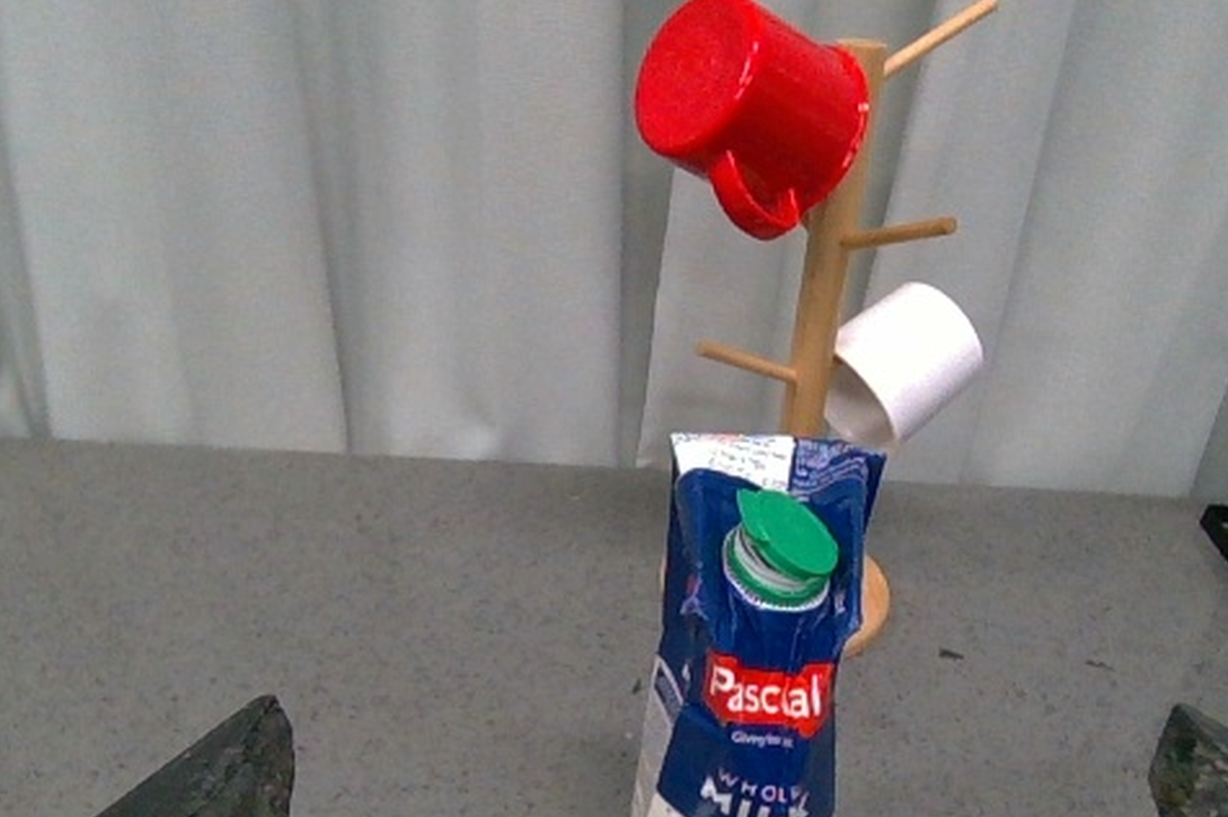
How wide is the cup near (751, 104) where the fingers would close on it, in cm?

6.7 cm.

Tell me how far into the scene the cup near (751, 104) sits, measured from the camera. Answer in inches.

15.1 in.

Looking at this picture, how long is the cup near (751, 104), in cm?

9.3 cm.

